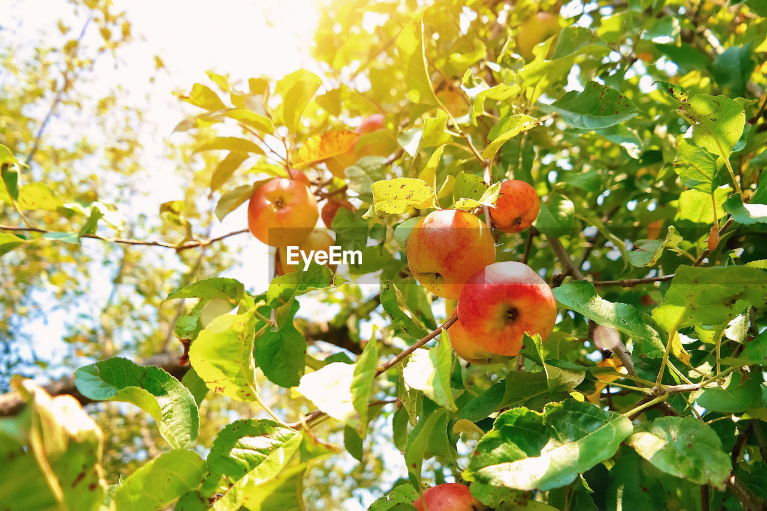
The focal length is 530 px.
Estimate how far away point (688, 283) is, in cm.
32.0
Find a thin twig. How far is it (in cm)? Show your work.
Location: (385, 366)
Edge pixels: (295, 428), (457, 316)
Size in pixels = √((457 − 295)² + (428 − 316)²) = 197 px
Physical size ≈ 13.3 cm
Distance from the camera = focal length × physical size ÷ size in pixels = 530 × 13.3 ÷ 197 = 35.8 cm
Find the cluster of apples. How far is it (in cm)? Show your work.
Location: (484, 278)
Edge pixels: (461, 211), (510, 357)
Size in pixels = √((510 − 461)² + (357 − 211)²) = 154 px
Physical size ≈ 11.2 cm
Distance from the camera = focal length × physical size ÷ size in pixels = 530 × 11.2 ÷ 154 = 38.5 cm
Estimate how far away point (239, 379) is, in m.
0.343
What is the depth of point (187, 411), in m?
0.348
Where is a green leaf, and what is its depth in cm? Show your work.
Location: (546, 446)
Edge pixels: (465, 470), (630, 423)
Size in pixels = √((630 − 465)² + (470 − 423)²) = 172 px
Physical size ≈ 9.4 cm
Distance from the camera = focal length × physical size ÷ size in pixels = 530 × 9.4 ÷ 172 = 29.0 cm
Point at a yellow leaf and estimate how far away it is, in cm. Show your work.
Location: (402, 194)
Edge pixels: (373, 196), (433, 194)
Size in pixels = √((433 − 373)² + (196 − 194)²) = 60 px
Physical size ≈ 4.3 cm
Distance from the camera = focal length × physical size ÷ size in pixels = 530 × 4.3 ÷ 60 = 38.0 cm
